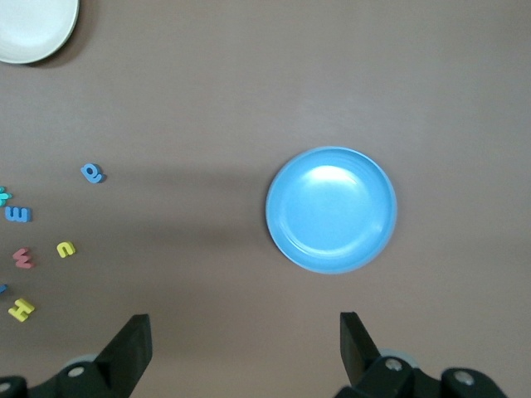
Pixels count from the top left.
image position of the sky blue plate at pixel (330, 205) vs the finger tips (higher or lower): higher
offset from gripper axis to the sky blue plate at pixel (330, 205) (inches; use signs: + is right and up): 4.5, 0.5
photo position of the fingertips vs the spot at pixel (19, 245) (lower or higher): lower
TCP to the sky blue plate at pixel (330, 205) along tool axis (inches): 13.7
